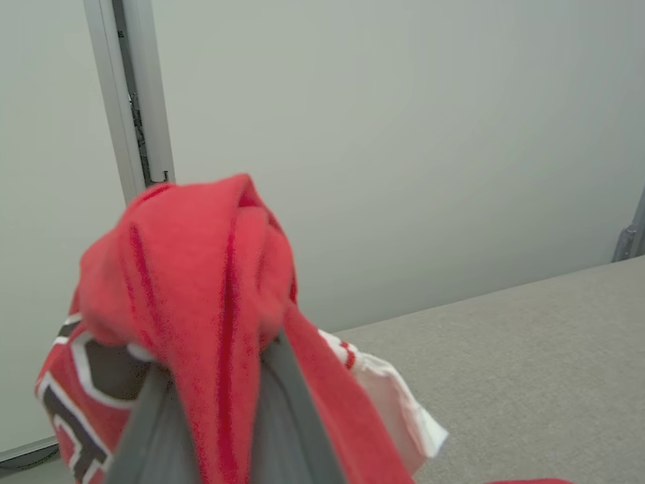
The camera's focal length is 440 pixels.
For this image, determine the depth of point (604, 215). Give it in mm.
1160 millimeters
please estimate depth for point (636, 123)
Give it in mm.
1051 millimeters
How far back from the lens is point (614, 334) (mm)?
521 millimeters
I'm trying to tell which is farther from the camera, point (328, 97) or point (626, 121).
point (626, 121)
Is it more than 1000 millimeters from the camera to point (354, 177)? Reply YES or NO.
NO
